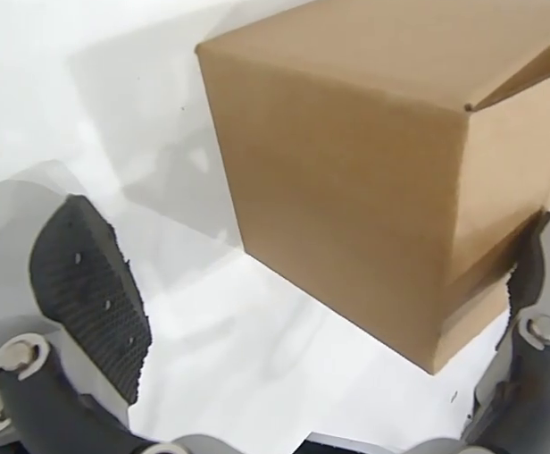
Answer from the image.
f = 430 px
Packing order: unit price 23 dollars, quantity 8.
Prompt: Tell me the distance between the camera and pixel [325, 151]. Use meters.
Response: 0.097m.

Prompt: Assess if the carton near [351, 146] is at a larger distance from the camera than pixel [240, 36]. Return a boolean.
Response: False

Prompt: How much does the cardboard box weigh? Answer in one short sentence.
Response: The photo can't show how much the box weighs.

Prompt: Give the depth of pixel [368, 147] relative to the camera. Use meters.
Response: 0.087m.

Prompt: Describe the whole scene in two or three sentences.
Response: A plain brown cardboard box sits on a white surface, running off the right side of the view. Two dark, textured gripper fingers reach in from the lower left and the right edge. Soft grey shadows fall on the white surface to the left of the box.

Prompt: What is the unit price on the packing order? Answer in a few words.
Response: 23 dollars

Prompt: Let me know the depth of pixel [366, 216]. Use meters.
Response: 0.098m.

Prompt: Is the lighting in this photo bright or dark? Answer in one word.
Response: Bright

